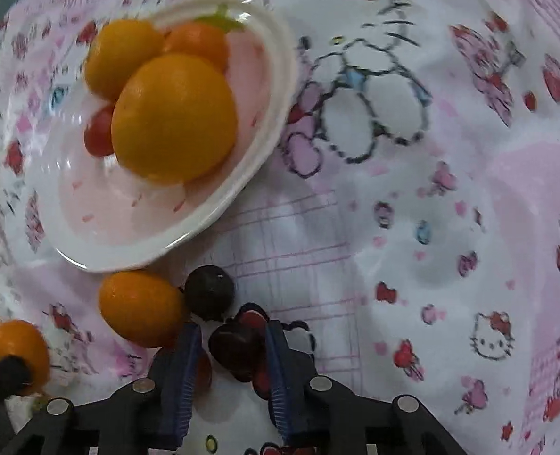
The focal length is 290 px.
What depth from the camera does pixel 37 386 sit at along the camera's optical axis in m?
0.09

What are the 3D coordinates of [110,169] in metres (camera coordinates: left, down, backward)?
(0.115, -0.043, -0.174)

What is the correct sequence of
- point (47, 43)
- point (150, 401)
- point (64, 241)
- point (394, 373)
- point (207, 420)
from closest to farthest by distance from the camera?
point (150, 401) → point (394, 373) → point (207, 420) → point (64, 241) → point (47, 43)

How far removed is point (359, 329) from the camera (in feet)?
0.35

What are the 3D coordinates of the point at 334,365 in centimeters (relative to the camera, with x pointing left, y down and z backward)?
(-2.4, 5.4, -10.7)

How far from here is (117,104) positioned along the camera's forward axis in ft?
0.38

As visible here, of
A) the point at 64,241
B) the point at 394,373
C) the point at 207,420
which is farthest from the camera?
the point at 64,241

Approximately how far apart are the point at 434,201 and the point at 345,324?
6.0 centimetres

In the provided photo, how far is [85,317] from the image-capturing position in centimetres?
15.7

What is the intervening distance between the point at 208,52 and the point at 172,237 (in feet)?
0.35

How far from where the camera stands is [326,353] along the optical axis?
4.31 inches

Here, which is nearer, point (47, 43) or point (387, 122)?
point (387, 122)

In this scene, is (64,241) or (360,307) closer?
(360,307)

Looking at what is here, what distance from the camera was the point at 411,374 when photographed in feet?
0.29

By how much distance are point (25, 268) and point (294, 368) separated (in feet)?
0.77

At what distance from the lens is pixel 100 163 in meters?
0.18

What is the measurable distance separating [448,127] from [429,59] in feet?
0.12

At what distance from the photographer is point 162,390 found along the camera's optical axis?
7.0cm

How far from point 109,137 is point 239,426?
0.18 m

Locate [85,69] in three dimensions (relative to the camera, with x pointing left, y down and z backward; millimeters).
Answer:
(123, -112, -142)

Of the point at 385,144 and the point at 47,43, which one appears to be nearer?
the point at 385,144

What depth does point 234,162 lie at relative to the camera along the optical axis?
13.1 centimetres

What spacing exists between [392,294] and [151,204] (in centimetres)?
13.3
